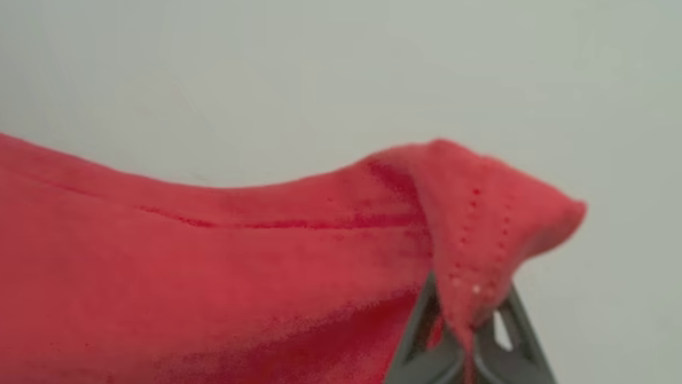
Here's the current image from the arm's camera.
- Tell me which of pixel column 619, row 202 and pixel column 487, row 51 sits nearer to the lens.
- Pixel column 619, row 202.
- Hey, which is nearer the camera, pixel column 561, row 283 or pixel column 335, row 85?
- Pixel column 561, row 283.
- what is distance of pixel column 100, row 76 to the camera
A rough figure will do. Write numbers in words.
- Thirty-four centimetres.
- Pixel column 315, row 49 vs pixel column 648, row 175, which is nearer the lens?
- Pixel column 648, row 175.
- Determine the distance from pixel column 561, row 283 to pixel column 335, row 85. A rough figure will do. Write numbers in words.
- Twenty centimetres.
- Measure the straight-line distance from pixel column 100, row 76 to pixel column 315, row 49. A rough figure will do. Write numbers in words.
- Thirteen centimetres.
